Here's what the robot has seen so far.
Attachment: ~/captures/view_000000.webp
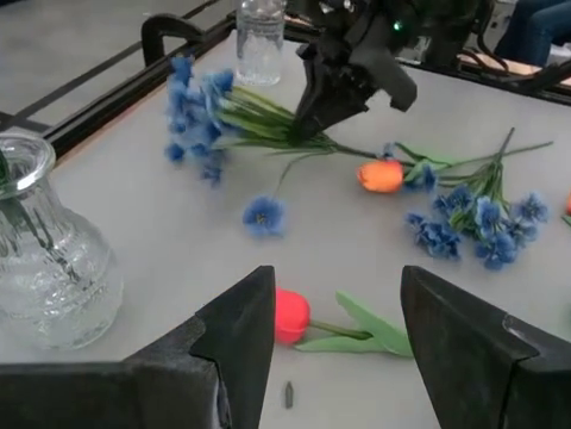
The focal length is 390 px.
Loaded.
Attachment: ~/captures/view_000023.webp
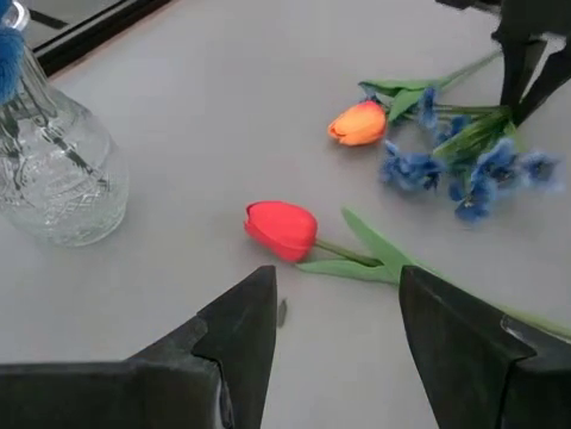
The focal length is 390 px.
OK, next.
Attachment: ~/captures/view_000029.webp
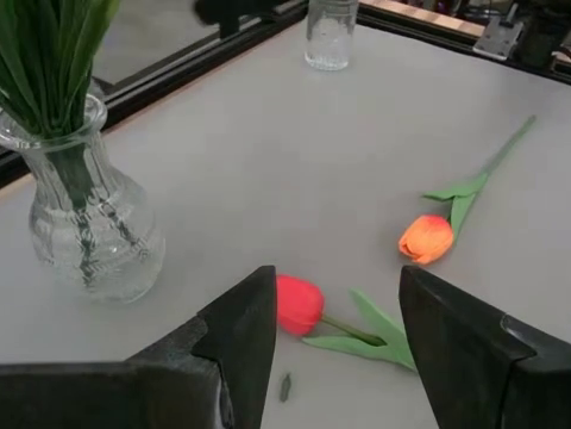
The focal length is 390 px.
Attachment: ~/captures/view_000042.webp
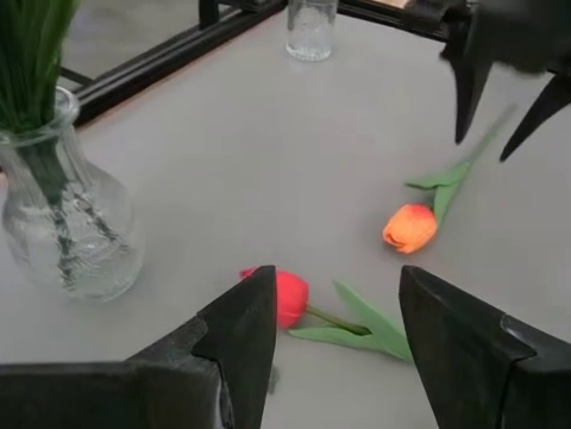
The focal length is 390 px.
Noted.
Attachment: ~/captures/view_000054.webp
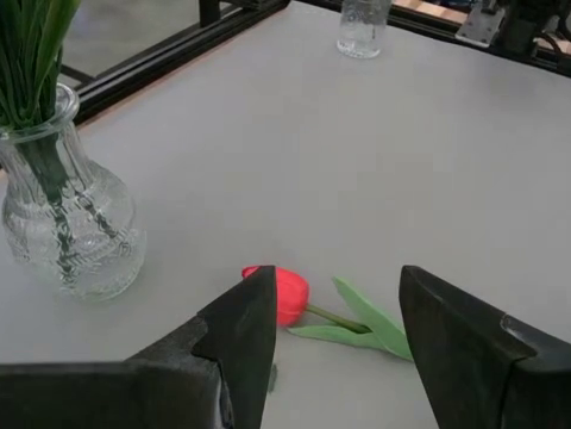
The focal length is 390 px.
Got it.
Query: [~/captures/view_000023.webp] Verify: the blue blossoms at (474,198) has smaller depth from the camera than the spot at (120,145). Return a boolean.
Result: True
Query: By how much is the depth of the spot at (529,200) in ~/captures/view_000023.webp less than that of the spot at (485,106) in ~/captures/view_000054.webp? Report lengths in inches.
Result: 6.9 inches.
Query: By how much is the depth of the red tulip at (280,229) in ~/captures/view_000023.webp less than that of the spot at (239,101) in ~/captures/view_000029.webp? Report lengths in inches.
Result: 8.8 inches.
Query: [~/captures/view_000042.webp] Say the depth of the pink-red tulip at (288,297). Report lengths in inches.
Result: 9.7 inches.
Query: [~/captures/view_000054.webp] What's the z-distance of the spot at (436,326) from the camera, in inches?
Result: 3.2 inches.
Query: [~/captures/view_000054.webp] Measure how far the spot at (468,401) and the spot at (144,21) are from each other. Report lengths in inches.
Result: 117.1 inches.
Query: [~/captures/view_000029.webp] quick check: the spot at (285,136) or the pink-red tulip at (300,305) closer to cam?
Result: The pink-red tulip at (300,305).
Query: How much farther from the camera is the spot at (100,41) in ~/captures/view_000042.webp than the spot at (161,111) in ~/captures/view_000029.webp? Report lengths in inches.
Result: 75.9 inches.
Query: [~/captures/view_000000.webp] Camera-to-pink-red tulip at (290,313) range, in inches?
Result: 10.4 inches.
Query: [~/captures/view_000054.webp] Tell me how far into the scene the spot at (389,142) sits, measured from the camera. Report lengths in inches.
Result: 16.0 inches.
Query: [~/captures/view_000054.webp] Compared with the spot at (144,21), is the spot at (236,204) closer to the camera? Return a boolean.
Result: True
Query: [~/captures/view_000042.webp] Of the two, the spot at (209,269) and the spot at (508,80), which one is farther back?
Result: The spot at (508,80).
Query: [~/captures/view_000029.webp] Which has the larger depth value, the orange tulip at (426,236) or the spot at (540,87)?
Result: The spot at (540,87).
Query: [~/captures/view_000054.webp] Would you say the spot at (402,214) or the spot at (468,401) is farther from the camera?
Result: The spot at (402,214).
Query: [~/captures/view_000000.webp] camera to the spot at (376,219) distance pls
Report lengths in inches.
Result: 14.8 inches.
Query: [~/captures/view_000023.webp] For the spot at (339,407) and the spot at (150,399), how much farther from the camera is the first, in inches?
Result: 6.6 inches.
